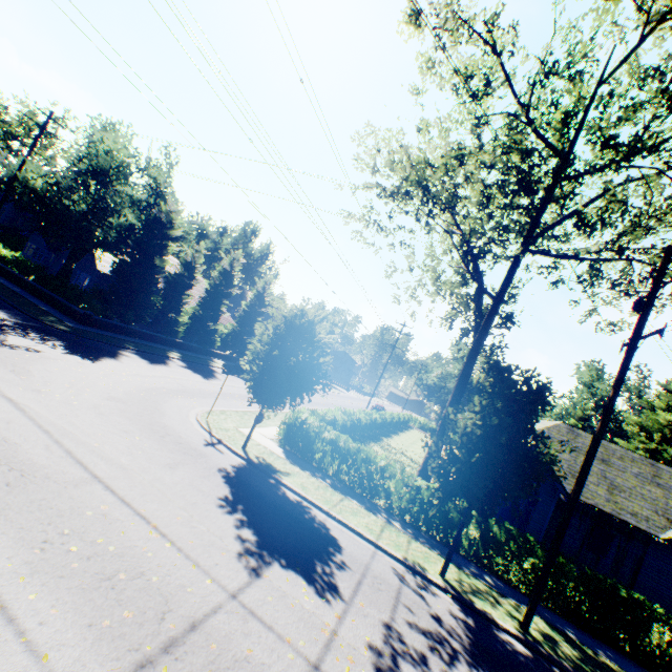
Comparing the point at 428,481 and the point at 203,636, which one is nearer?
the point at 203,636

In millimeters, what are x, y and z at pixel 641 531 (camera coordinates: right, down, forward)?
(16780, 10773, 18484)

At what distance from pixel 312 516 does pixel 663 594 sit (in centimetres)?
2136

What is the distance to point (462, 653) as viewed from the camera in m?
7.39

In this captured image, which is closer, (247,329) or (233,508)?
(233,508)

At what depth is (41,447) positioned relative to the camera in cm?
775

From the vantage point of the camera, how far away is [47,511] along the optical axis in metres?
6.05

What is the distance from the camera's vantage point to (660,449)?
4619cm

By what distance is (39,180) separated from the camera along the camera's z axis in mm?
22859

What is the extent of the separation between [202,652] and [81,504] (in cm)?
375

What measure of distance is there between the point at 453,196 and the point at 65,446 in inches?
720

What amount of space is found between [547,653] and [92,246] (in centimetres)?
3268

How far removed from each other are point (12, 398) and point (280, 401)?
762 centimetres

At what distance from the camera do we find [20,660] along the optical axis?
383 cm

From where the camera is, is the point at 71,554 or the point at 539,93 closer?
the point at 71,554

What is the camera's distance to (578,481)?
9680mm

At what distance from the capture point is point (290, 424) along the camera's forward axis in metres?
15.4

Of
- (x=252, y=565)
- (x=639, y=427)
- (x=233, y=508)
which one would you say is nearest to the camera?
(x=252, y=565)

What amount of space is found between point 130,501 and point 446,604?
849 centimetres

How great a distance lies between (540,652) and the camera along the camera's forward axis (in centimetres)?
872

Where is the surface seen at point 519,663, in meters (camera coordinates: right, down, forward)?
(4.36, 7.78, 7.99)

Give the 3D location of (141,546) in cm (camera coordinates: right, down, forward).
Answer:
(-361, 391, 623)

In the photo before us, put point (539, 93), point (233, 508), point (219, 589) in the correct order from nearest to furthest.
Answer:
point (219, 589) < point (233, 508) < point (539, 93)
